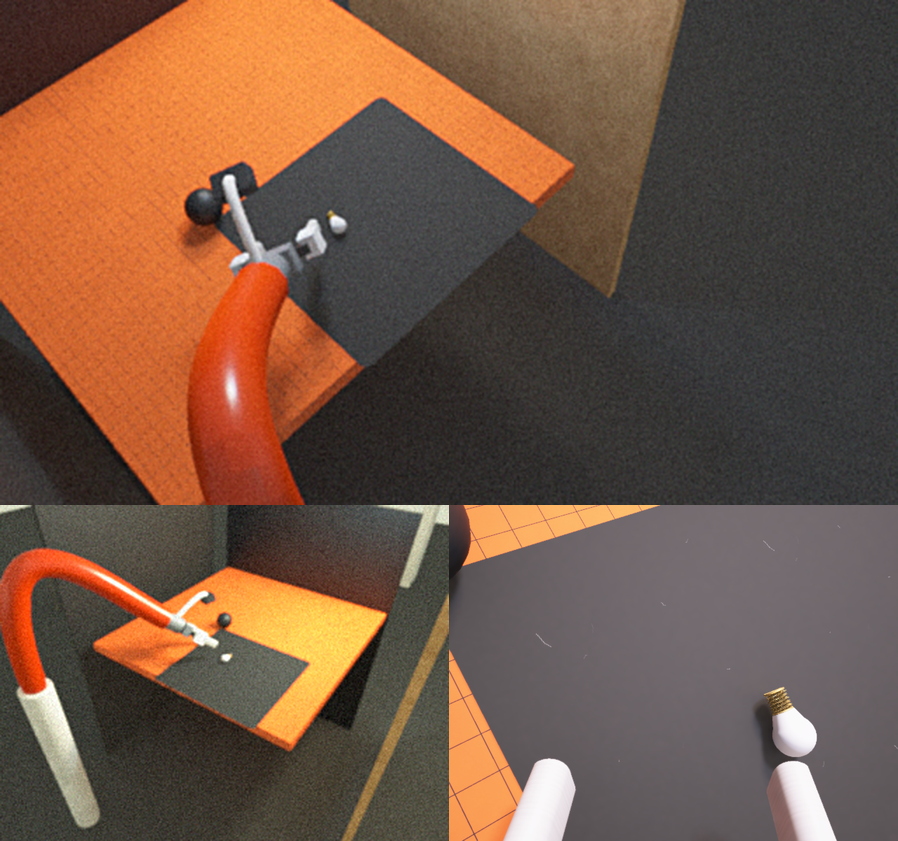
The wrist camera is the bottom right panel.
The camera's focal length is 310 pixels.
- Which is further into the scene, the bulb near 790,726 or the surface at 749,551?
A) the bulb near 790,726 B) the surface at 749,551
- B
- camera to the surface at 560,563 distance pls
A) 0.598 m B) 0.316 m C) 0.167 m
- C
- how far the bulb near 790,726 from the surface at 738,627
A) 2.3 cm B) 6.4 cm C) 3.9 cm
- B
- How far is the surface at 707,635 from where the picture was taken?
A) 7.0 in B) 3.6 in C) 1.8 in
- A
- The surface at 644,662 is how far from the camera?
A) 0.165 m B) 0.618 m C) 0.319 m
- A
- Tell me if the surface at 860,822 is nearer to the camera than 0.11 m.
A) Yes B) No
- B
